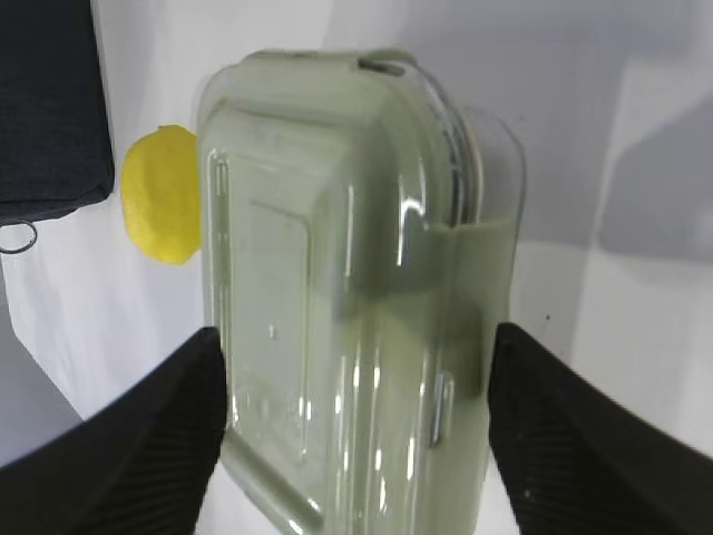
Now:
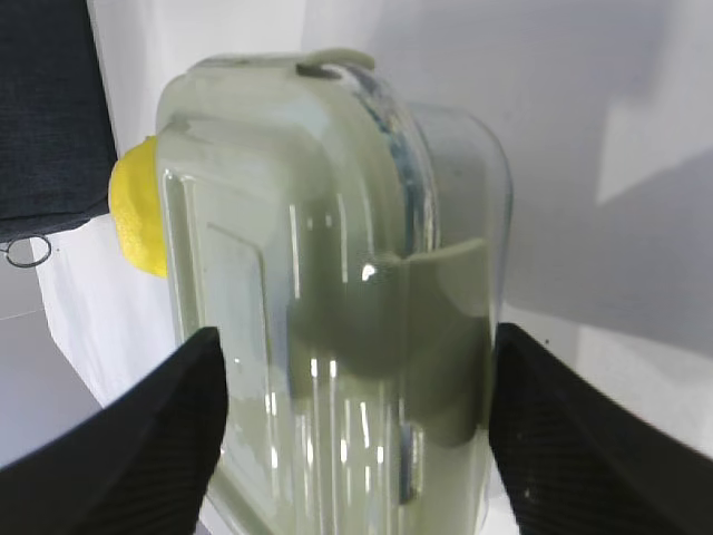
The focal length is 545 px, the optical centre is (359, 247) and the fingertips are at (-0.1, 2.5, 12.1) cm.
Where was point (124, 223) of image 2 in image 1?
[135, 206]
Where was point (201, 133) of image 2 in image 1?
[253, 117]
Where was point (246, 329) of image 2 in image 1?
[286, 295]
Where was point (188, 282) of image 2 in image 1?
[226, 255]
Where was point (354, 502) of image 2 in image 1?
[388, 446]
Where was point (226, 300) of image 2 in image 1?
[266, 270]
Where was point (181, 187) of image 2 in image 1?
[224, 168]
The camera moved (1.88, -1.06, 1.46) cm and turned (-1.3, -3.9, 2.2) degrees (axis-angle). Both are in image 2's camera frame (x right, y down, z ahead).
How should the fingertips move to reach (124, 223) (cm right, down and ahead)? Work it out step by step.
Match in image 1: (135, 206)
Lens distortion: small
Without the rotation = (135, 206) rotated by (1.3, 3.9, -2.2) degrees = (175, 202)
Parallax in x = 175 - 124 = 51 px
Pixels from centre = 175 - 359 = -184 px
Depth = (focal length · move right - pixels from centre · move ahead) / parallax = (545 · 1.88 - (-184) · 1.46) / 51 = (1024.6 - (-268.64)) / 51 = 1293.24 / 51 = 25.4 cm
Right of the camera = (x - centre x) · depth / focal length = (124 - 359) · 25.4 / 545 = -11.0 cm
Down from the camera = (y - centre y) · depth / focal length = (223 - 247) · 25.4 / 545 = -1.1 cm
Offset = (right, down, depth) - fingertips = (-11.0, -1.1, 25.4) - (-0.1, 2.5, 12.1) = (-10.9, -3.6, 13.3) cm
Would the fingertips close on that exact spot? no
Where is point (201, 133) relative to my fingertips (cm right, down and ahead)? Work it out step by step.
Match in image 1: (253, 117)
Lens distortion: small
Without the rotation = (253, 117) rotated by (1.3, 3.9, -2.2) degrees = (285, 109)
Parallax in x = 285 - 201 = 84 px
Pixels from centre = 285 - 359 = -74 px
Depth = (focal length · move right - pixels from centre · move ahead) / parallax = (545 · 1.88 - (-74) · 1.46) / 84 = (1024.6 - (-108.04)) / 84 = 1132.64 / 84 = 13.5 cm
Right of the camera = (x - centre x) · depth / focal length = (201 - 359) · 13.5 / 545 = -3.9 cm
Down from the camera = (y - centre y) · depth / focal length = (133 - 247) · 13.5 / 545 = -2.8 cm
Offset = (right, down, depth) - fingertips = (-3.9, -2.8, 13.5) - (-0.1, 2.5, 12.1) = (-3.8, -5.3, 1.4) cm
Would the fingertips close on that exact spot? no
